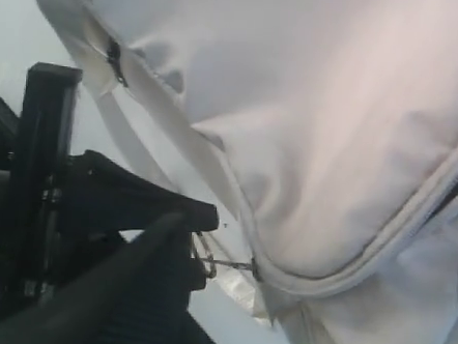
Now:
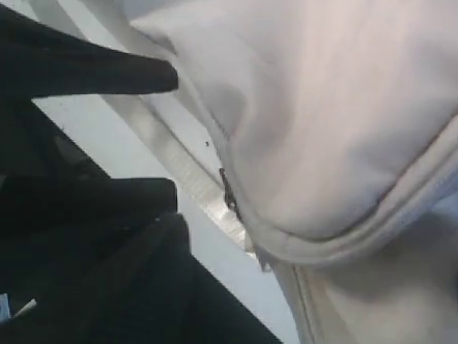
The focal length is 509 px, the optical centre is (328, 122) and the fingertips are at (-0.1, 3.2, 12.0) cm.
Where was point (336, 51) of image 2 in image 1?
[337, 154]
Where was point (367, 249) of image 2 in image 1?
[354, 282]
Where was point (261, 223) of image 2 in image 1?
[275, 270]
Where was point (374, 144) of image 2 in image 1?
[364, 210]
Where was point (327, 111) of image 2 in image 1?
[333, 191]
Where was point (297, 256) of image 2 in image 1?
[303, 290]
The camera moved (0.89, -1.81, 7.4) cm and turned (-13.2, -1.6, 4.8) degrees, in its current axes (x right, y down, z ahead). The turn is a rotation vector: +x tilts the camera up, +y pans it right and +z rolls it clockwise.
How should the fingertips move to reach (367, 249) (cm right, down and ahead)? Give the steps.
Same point in image 1: (354, 282)
Lens distortion: small
With the camera's turn undone = (354, 282) rotated by (13.2, 1.6, -4.8) degrees = (375, 157)
Disparity in y = 157 - 249 = -92 px
Pixels from centre = 157 - 122 = 35 px
Depth = (focal length * move down - pixels from centre * move ahead) / disparity = (509 * (-1.81) - 35 * 7.4) / (-92) = (-921.29 - 259) / (-92) = -1180.29 / (-92) = 12.8 cm
Right of the camera = (x - centre x) * depth / focal length = (367 - 328) * 12.8 / 509 = 1.0 cm
Down from the camera = (y - centre y) * depth / focal length = (249 - 122) * 12.8 / 509 = 3.2 cm
Offset = (right, down, depth) - fingertips = (1.0, 3.2, 12.8) - (-0.1, 3.2, 12.0) = (1.1, 0.0, 0.8) cm
Would the fingertips close on that exact spot? maybe
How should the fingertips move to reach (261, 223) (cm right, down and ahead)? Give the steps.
Same point in image 1: (275, 270)
Lens distortion: small
With the camera's turn undone = (275, 270) rotated by (13.2, 1.6, -4.8) degrees = (298, 152)
Disparity in y = 152 - 223 = -71 px
Pixels from centre = 152 - 122 = 30 px
Depth = (focal length * move down - pixels from centre * move ahead) / disparity = (509 * (-1.81) - 30 * 7.4) / (-71) = (-921.29 - 222) / (-71) = -1143.29 / (-71) = 16.1 cm
Right of the camera = (x - centre x) * depth / focal length = (261 - 328) * 16.1 / 509 = -2.1 cm
Down from the camera = (y - centre y) * depth / focal length = (223 - 122) * 16.1 / 509 = 3.2 cm
Offset = (right, down, depth) - fingertips = (-2.1, 3.2, 16.1) - (-0.1, 3.2, 12.0) = (-2.0, 0.0, 4.1) cm
Would the fingertips close on that exact spot? no
